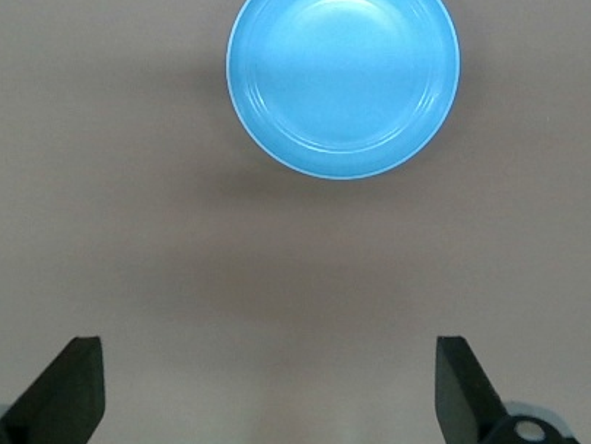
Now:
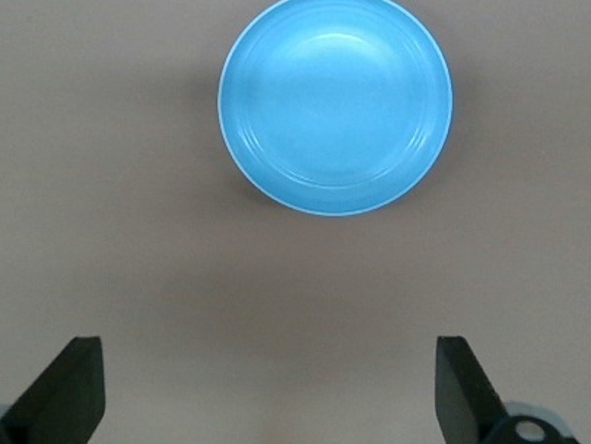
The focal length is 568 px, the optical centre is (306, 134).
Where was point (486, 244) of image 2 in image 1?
[489, 210]
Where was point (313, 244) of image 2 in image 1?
[318, 208]
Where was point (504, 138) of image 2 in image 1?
[509, 104]
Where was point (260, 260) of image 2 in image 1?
[265, 224]
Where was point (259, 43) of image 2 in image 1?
[267, 5]
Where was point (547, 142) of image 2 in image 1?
[552, 109]
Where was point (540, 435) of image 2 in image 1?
on the gripper
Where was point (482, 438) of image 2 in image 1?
on the gripper
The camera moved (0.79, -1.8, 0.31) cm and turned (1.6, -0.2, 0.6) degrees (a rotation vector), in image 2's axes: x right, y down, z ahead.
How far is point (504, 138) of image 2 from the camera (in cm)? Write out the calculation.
Same point in image 1: (509, 104)
Lens distortion: small
With the camera's turn undone = (509, 104) rotated by (-1.6, 0.2, -0.6) degrees = (511, 118)
Shift in y = 118 - 138 = -20 px
Pixels from centre = 118 - 134 = -16 px
Depth = (focal length * move down - pixels from centre * move ahead) / shift = (568 * (-1.8) - (-16) * 0.31) / (-20) = (-1022.4 - (-4.96)) / (-20) = -1017.44 / (-20) = 50.9 cm
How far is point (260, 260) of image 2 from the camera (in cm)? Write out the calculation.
Same point in image 1: (265, 224)
Lens distortion: small
With the camera's turn undone = (265, 224) rotated by (-1.6, 0.2, -0.6) degrees = (268, 241)
Shift in y = 241 - 260 = -19 px
Pixels from centre = 241 - 134 = 107 px
Depth = (focal length * move down - pixels from centre * move ahead) / shift = (568 * (-1.8) - 107 * 0.31) / (-19) = (-1022.4 - 33.17) / (-19) = -1055.57 / (-19) = 55.6 cm
